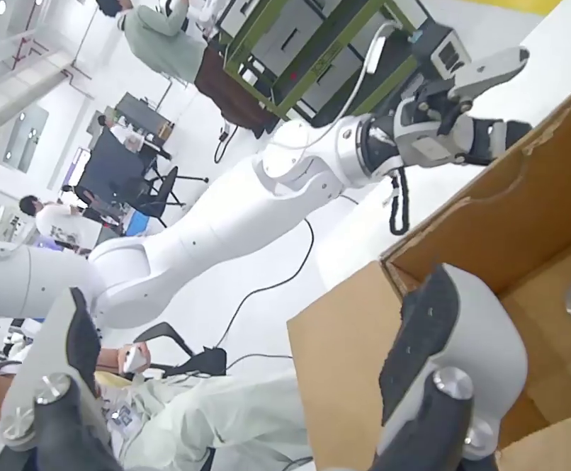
Operator: I'd like the distance from the camera to the surface at (515, 185). (Unit: centimeters)
Robot: About 29.7 cm.
Operator: If I'm looking through this camera, how far away is the surface at (254, 268) in centimeters?
Robot: About 208.9 cm.
Operator: Tell me if the surface at (132, 292) is farther away than the surface at (326, 301). Answer yes or no.
Robot: Yes.
Operator: At what distance from the camera does the surface at (530, 263) appear in centimeters?
Robot: About 36.3 cm.
